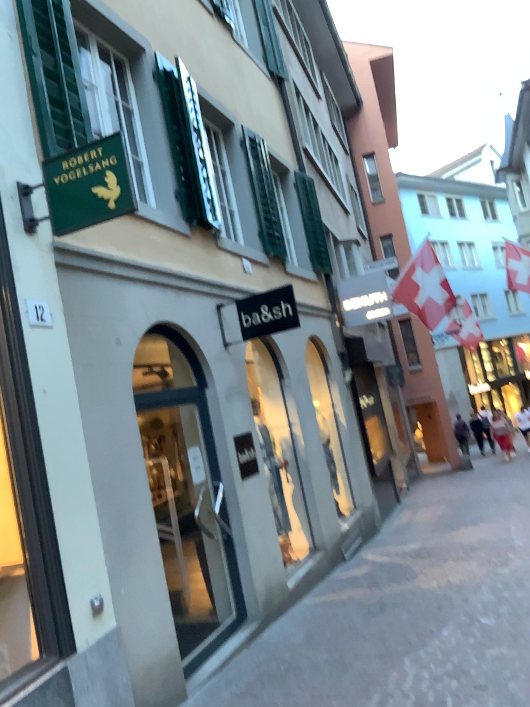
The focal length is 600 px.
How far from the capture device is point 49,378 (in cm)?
336

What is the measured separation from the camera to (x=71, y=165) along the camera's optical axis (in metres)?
3.42

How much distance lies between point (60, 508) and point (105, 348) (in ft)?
3.77

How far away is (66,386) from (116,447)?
23.0 inches

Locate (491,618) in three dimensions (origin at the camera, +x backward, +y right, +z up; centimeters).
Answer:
(-426, 163, -195)

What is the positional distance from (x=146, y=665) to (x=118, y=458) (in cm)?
126

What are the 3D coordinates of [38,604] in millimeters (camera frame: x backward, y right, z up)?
(-3053, -1154, -1327)

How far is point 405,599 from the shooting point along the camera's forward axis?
4945mm

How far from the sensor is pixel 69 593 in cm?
314

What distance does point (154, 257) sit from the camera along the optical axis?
472 centimetres

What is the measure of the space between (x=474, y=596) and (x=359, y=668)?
4.59ft

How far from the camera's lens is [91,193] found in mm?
3344

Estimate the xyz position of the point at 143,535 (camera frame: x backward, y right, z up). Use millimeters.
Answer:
(-3924, -792, -1251)

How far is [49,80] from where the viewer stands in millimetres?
3984

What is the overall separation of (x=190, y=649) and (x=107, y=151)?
351 cm

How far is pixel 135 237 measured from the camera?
475 cm

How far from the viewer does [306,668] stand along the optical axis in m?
3.98
